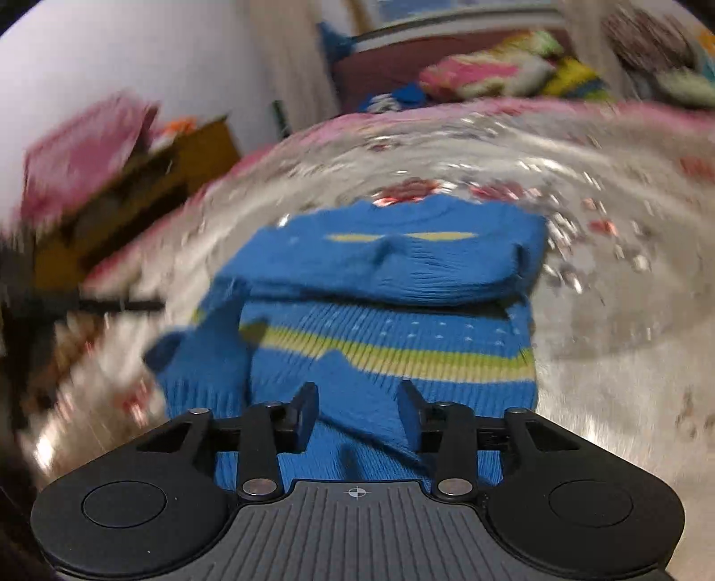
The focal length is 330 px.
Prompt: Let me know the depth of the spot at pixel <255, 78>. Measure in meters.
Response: The spot at pixel <255, 78> is at a depth of 1.96 m.

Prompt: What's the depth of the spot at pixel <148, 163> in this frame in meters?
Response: The distance from the camera to the spot at pixel <148, 163> is 1.14 m.

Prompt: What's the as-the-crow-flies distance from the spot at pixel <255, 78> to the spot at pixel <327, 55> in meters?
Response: The straight-line distance between the spot at pixel <255, 78> and the spot at pixel <327, 55> is 0.56 m.

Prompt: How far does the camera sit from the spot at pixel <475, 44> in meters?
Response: The distance between the camera and the spot at pixel <475, 44> comes out to 1.38 m.

